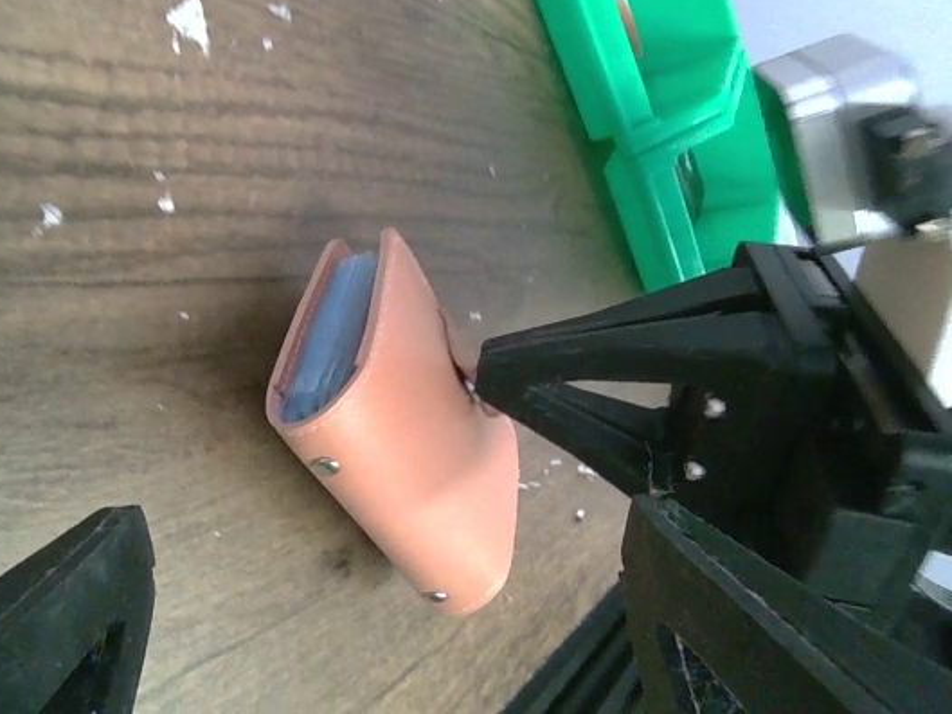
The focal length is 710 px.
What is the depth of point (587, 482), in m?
0.376
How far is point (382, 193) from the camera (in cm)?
26.9
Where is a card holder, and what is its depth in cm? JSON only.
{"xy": [405, 448], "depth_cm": 18.3}
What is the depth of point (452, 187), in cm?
31.1
